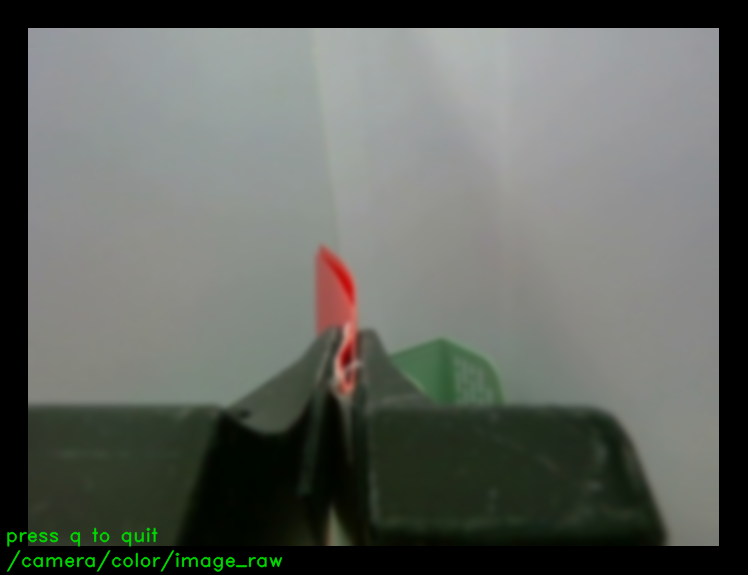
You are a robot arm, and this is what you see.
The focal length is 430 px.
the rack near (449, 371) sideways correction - 9.7 centimetres right
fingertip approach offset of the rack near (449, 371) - 14.5 centimetres
